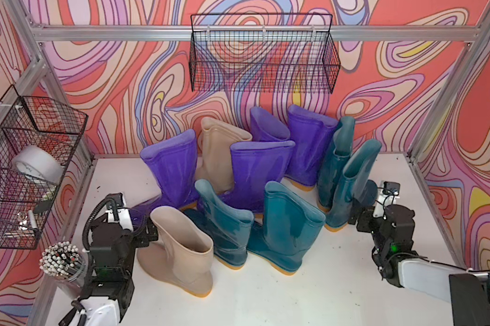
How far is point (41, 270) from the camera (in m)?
0.759
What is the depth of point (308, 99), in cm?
111.0
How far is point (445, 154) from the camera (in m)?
1.093
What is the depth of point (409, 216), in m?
0.723
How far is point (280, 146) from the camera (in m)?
0.891
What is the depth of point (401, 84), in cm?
105.4
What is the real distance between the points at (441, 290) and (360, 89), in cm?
69.8
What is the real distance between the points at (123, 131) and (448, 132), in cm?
106.9
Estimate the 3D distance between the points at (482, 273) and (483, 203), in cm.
51.3
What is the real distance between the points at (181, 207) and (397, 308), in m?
0.653
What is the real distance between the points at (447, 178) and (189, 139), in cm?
81.6
